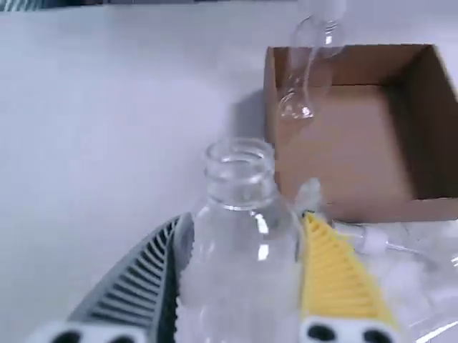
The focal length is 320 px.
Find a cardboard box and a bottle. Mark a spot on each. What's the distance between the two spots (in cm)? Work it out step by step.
Cardboard box: at (379, 146), depth ≈ 30.1 cm
Bottle: at (239, 289), depth ≈ 12.1 cm
Gap in the image plane ≈ 15.2 cm
Depth gap = 30.1 - 12.1 = 18.0 cm
Straight-line distance = sqrt(gap in the image plane^2 + depth gap^2) = sqrt(15.2^2 + 18.0^2) = 23.6 cm
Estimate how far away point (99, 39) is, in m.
0.395
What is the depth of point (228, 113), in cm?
33.2
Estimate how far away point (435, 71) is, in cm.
29.7
